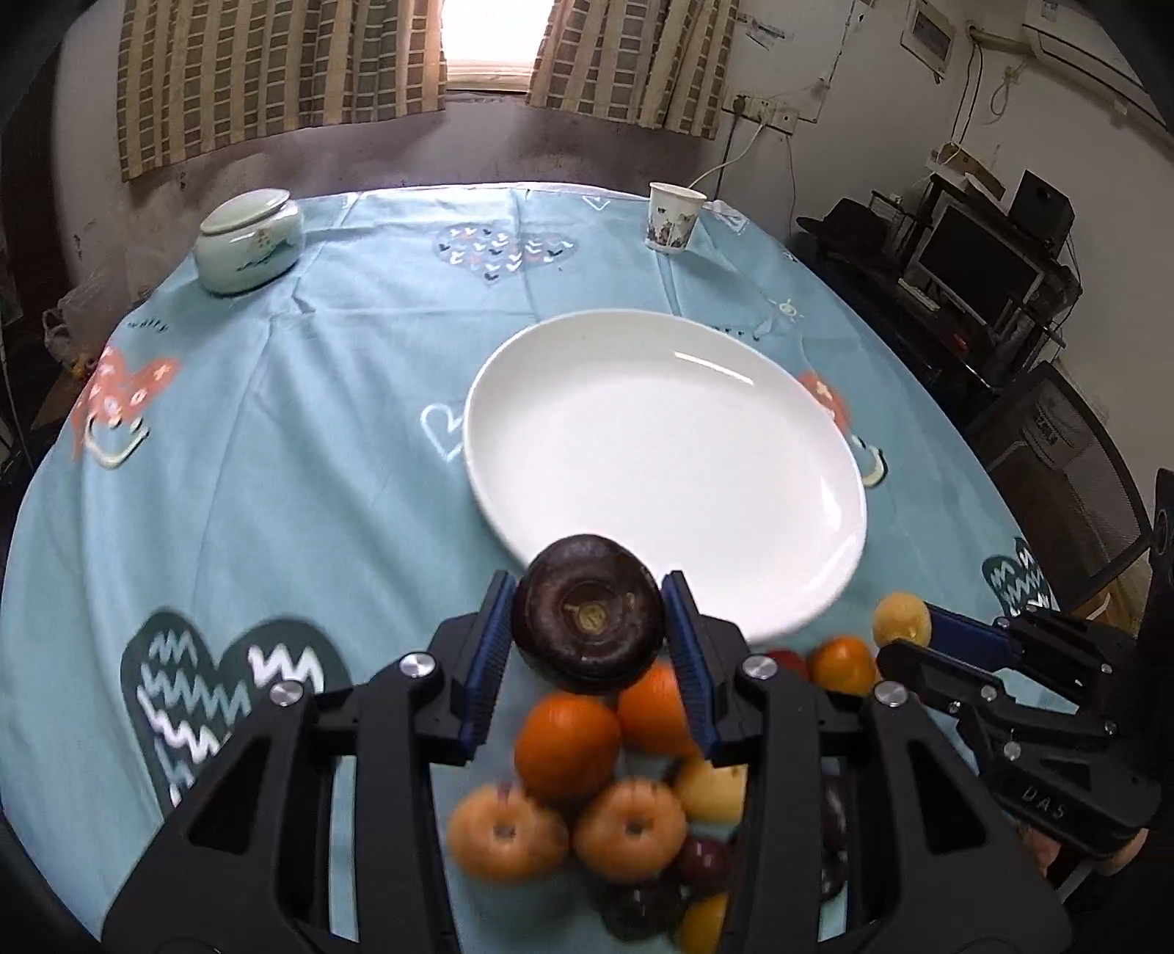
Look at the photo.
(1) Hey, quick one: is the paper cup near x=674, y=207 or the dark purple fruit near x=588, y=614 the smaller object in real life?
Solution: the dark purple fruit
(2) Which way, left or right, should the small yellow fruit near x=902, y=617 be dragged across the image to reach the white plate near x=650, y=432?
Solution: left
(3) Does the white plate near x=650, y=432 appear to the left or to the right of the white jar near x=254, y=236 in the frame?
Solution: right
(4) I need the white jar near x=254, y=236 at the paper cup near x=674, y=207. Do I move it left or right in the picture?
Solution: right
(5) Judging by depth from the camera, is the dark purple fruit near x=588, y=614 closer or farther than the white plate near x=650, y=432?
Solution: closer
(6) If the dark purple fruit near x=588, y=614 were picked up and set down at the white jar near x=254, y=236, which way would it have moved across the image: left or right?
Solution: left
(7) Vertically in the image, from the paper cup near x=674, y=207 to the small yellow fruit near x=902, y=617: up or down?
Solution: down
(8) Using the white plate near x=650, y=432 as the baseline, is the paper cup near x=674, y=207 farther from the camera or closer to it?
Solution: farther
